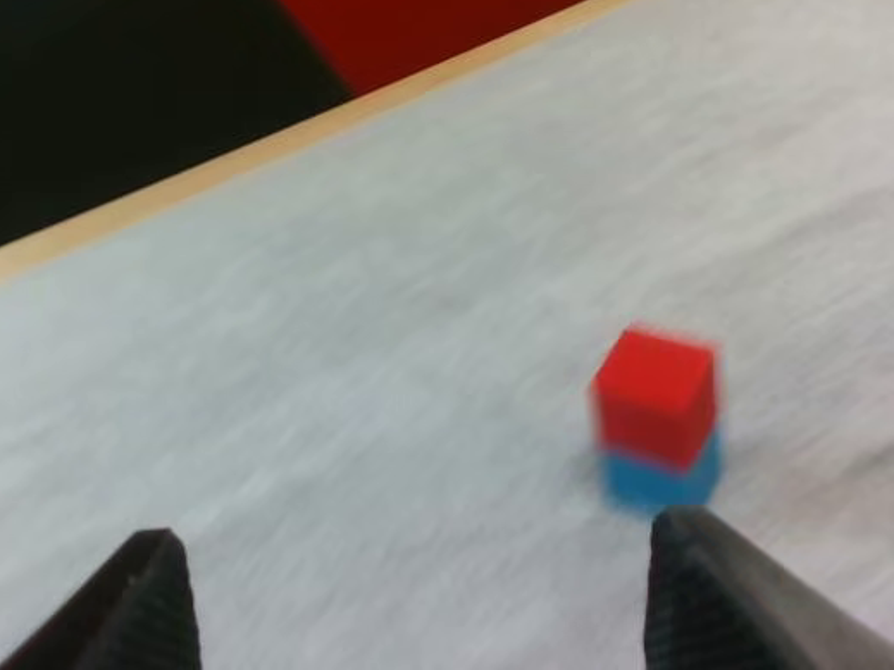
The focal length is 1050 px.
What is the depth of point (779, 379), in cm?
50.3
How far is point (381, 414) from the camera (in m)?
0.541
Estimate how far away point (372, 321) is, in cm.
60.2
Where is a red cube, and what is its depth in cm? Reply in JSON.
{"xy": [655, 381], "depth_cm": 41.4}
